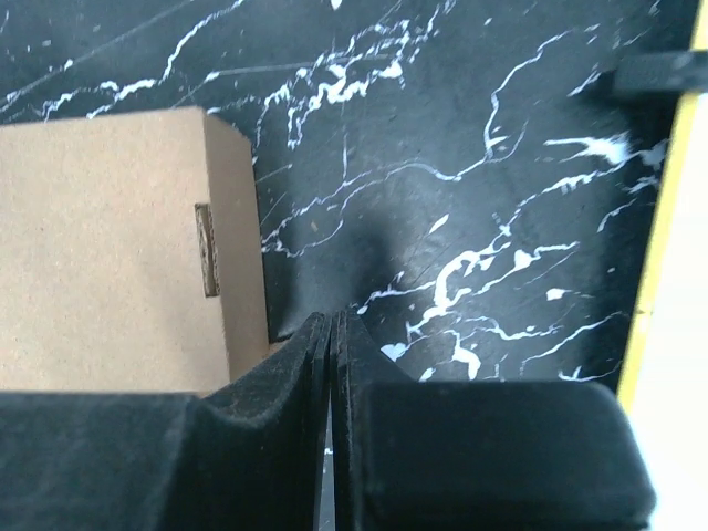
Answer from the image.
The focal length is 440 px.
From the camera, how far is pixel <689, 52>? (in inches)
The camera is 6 in from pixel <689, 52>.

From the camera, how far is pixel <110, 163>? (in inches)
The camera is 5 in from pixel <110, 163>.

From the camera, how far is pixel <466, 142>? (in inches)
The camera is 7 in from pixel <466, 142>.

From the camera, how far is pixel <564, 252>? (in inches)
The camera is 7 in from pixel <564, 252>.

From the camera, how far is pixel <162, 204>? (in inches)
The camera is 5 in from pixel <162, 204>.

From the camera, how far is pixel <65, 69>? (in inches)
The camera is 7 in from pixel <65, 69>.

